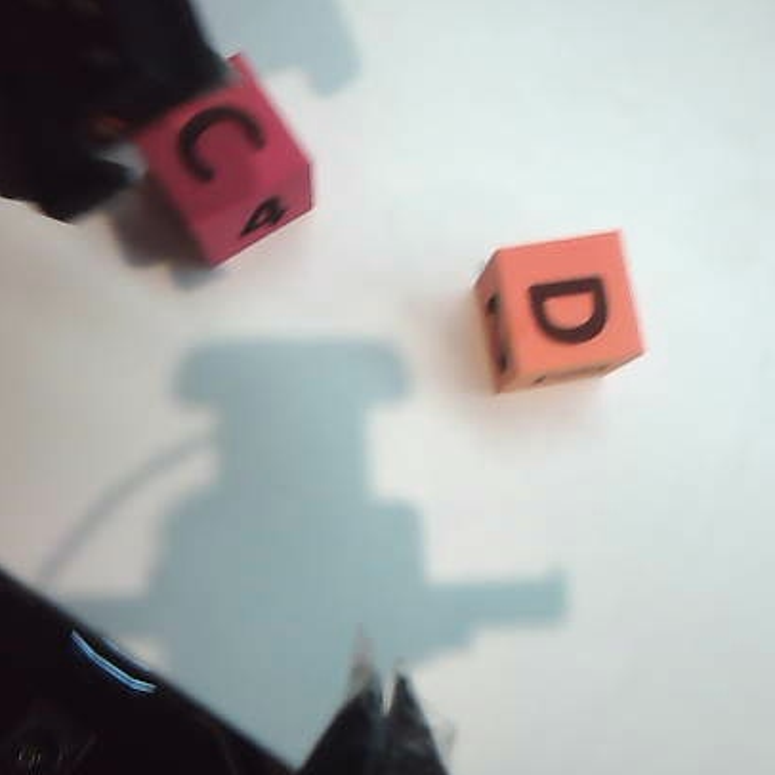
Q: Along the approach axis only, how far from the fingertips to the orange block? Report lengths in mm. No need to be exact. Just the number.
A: 234
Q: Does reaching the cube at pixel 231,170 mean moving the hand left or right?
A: left
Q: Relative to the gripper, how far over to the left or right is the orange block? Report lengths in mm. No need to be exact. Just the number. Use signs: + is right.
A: 38
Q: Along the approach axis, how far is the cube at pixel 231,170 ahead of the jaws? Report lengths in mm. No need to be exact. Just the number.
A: 248
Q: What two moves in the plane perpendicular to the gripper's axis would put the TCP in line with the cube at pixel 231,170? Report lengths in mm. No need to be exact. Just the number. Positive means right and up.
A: (-83, -27)
